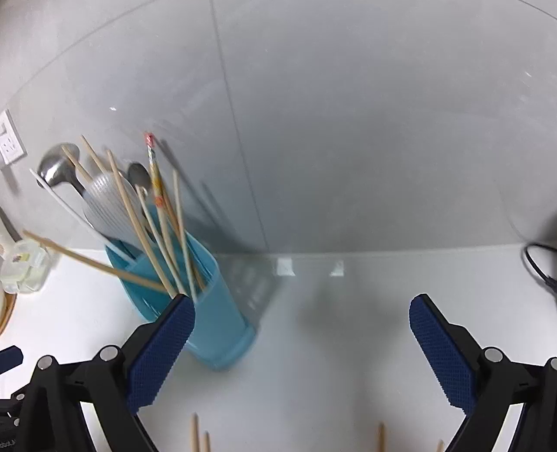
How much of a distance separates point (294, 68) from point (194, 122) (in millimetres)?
110

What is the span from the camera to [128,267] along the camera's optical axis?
0.231m

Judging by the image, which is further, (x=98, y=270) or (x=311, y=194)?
(x=98, y=270)

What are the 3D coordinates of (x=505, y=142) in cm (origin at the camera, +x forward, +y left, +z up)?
(19.8, -24.0, 9.1)

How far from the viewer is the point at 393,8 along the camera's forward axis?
14.1cm

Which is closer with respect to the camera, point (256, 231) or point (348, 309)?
point (348, 309)

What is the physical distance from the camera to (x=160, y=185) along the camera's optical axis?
0.802 feet

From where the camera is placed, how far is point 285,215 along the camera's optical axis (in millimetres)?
319

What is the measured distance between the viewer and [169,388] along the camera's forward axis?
0.852 ft

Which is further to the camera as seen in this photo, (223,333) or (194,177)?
(194,177)

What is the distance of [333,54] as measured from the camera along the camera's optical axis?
18.1 cm

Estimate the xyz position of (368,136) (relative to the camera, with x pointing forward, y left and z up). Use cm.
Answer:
(23.1, -8.3, 8.4)

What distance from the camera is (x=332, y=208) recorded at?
302 mm

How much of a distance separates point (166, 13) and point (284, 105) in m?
0.142

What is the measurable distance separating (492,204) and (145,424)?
510 mm

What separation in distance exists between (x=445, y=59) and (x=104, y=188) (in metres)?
0.346

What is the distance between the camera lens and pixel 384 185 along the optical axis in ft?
0.881

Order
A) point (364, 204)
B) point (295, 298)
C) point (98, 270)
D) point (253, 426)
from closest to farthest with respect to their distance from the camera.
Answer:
point (253, 426) → point (364, 204) → point (295, 298) → point (98, 270)

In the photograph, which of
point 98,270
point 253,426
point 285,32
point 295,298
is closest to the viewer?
point 285,32

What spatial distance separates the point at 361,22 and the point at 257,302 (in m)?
0.321

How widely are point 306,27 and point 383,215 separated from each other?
8.73 inches

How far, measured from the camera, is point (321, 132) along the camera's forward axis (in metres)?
0.235

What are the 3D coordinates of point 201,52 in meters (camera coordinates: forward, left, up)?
(0.189, 0.070, 0.148)
